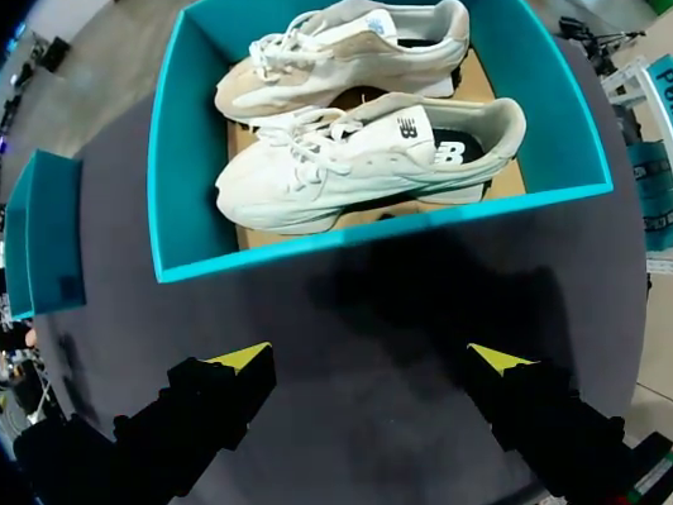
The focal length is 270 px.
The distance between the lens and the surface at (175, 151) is 19.2 cm.
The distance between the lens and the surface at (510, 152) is 16.5 cm.
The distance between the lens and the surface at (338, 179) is 19.1 cm.
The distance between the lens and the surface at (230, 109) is 24.1 cm.
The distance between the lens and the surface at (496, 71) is 23.8 cm.
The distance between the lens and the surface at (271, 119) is 19.9 cm.
